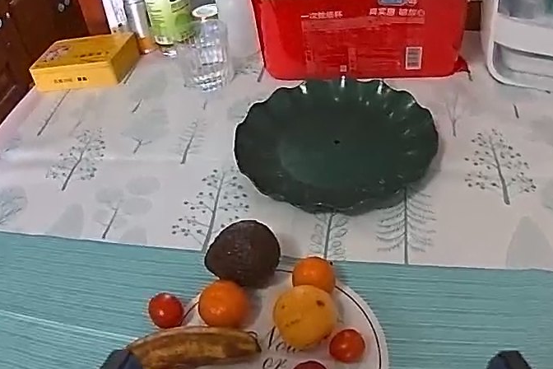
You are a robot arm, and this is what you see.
Query: Suppose two grippers wait at opposite side edges of the image. Which one, right or left, has the shorter reach to the banana? Return JSON.
Result: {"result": "left"}
Query: Tearing strips off a print of this image starting at its bottom, which of the banana or the dark avocado is torn away first? Return JSON.
Result: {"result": "the banana"}
